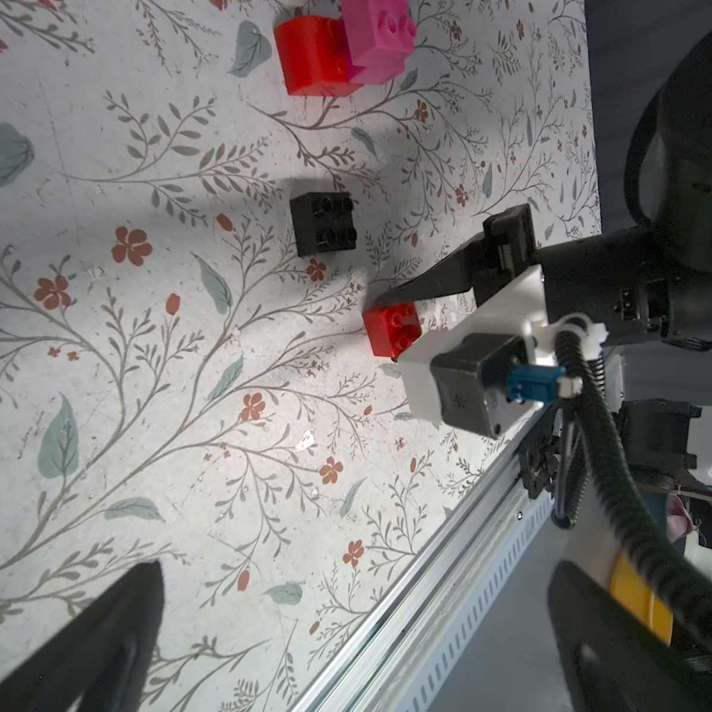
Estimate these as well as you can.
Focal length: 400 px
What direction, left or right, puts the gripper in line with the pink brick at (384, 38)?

Right.

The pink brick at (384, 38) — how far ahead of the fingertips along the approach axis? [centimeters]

Roughly 19.1 centimetres.

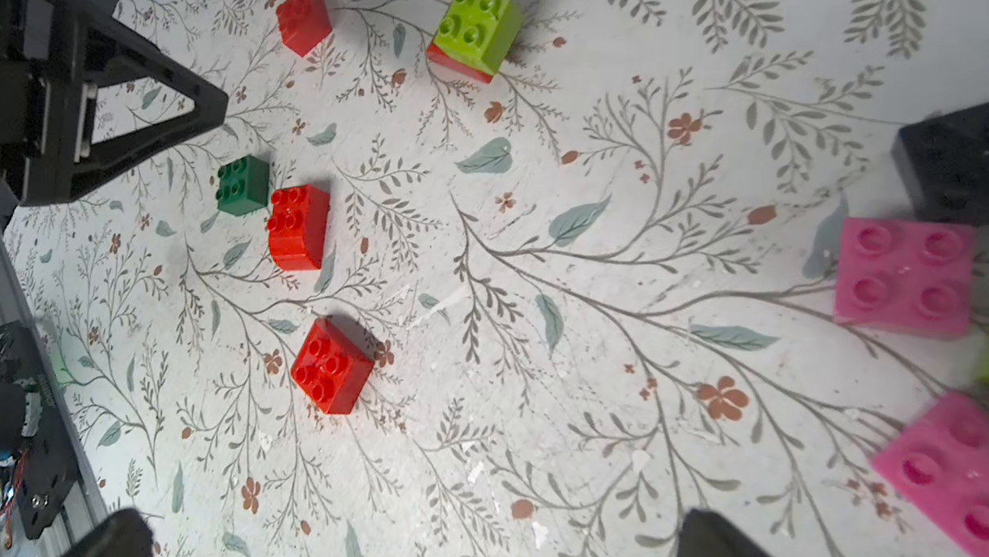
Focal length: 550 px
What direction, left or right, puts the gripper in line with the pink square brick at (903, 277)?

Right.

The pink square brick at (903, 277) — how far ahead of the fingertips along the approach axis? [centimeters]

Roughly 8.6 centimetres.

